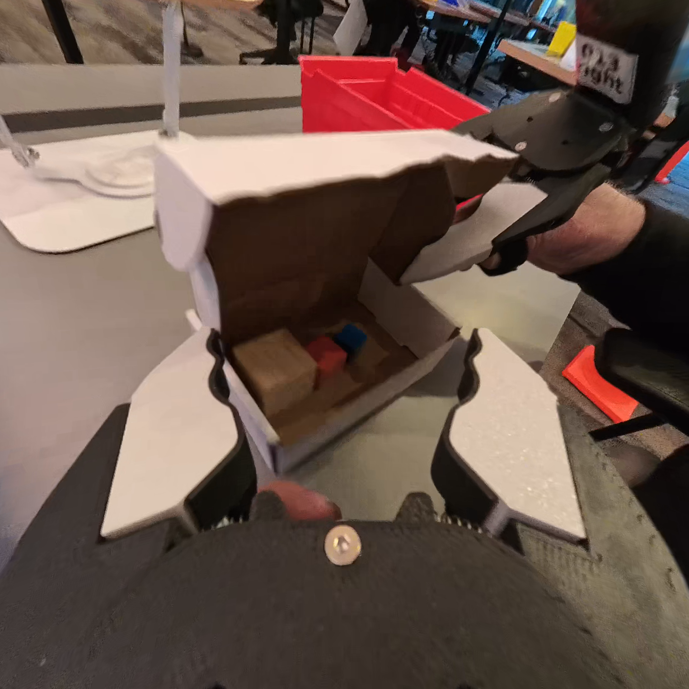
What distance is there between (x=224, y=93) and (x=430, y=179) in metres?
0.55

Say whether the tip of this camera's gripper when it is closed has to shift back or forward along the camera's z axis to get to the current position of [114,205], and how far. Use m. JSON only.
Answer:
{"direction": "forward", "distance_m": 0.142}

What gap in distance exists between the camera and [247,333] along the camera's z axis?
0.18 meters

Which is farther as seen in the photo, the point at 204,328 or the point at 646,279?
the point at 646,279

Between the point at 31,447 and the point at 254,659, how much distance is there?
0.701ft

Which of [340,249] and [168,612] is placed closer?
[168,612]

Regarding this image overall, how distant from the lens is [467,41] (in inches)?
122.69

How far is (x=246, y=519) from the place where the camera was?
170 mm

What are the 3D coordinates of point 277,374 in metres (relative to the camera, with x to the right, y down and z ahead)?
(-0.038, 0.017, 0.166)

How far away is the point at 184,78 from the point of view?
1.610 ft

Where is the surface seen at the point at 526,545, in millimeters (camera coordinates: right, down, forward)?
(33, 36, 52)

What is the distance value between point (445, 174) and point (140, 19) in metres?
4.18

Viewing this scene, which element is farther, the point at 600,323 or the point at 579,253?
the point at 600,323

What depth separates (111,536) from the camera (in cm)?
5.4

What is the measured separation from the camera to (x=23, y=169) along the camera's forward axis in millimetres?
283

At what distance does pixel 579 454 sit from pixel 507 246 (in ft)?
0.48

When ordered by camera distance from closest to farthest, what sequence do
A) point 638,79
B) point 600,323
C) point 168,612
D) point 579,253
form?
1. point 168,612
2. point 638,79
3. point 579,253
4. point 600,323

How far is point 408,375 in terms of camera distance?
0.695 ft

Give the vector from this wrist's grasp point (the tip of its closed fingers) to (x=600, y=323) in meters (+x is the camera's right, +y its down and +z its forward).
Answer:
(1.445, -0.110, 1.491)

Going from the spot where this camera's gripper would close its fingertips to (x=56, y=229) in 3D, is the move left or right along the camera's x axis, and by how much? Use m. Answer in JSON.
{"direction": "left", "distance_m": 0.252}

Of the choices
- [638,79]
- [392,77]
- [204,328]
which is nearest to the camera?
[204,328]

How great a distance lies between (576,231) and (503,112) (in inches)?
3.82

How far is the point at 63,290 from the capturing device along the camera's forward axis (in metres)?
0.23

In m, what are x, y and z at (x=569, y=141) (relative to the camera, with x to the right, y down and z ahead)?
(0.130, -0.117, 0.167)

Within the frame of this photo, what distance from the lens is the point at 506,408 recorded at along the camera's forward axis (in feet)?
0.26

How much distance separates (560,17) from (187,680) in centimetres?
655.9

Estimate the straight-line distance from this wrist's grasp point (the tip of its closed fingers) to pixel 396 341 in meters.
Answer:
0.11
